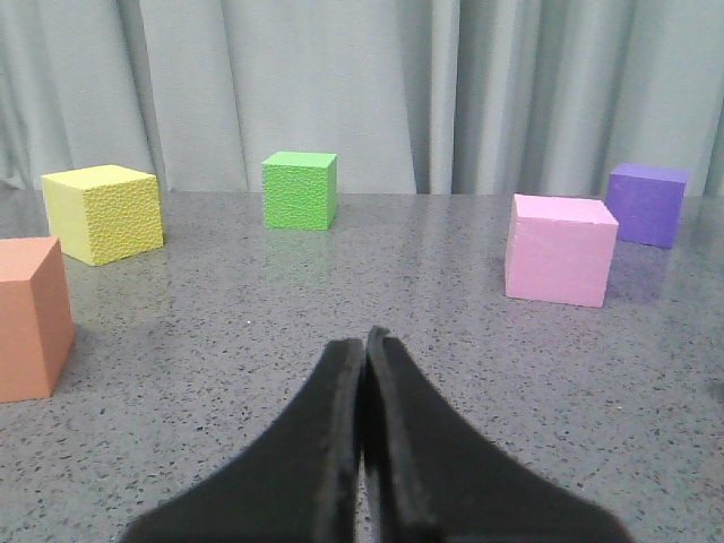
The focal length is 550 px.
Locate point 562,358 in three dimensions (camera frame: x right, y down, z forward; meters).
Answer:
(0.112, 0.063, 0.313)

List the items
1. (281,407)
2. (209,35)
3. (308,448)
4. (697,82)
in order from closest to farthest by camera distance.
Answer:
(308,448) → (281,407) → (209,35) → (697,82)

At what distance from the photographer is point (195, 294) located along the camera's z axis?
14.81 inches

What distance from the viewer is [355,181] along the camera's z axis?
0.645 metres

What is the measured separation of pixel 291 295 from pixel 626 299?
0.765 ft

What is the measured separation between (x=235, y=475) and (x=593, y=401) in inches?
9.87

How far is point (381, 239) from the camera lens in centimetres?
49.4

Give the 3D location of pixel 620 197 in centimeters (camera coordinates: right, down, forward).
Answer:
(23.1, -4.4, 50.0)

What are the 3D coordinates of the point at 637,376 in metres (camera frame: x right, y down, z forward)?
(0.146, 0.069, 0.298)

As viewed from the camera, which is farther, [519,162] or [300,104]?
[519,162]

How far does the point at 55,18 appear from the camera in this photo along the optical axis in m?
0.558

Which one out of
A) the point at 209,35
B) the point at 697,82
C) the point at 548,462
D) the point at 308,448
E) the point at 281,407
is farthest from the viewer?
the point at 697,82

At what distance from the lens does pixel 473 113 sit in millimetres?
653

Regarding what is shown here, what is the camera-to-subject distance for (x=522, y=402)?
0.897 feet

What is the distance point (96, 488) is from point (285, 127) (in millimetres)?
466

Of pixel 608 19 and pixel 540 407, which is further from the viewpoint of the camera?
pixel 608 19

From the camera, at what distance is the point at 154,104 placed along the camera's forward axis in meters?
0.605

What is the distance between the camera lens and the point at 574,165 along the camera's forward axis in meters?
0.664

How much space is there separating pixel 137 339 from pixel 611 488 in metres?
0.250

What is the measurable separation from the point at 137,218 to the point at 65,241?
0.057m

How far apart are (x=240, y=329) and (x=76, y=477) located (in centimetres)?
12.7

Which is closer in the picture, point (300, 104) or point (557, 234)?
point (557, 234)

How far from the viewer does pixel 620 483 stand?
0.735ft
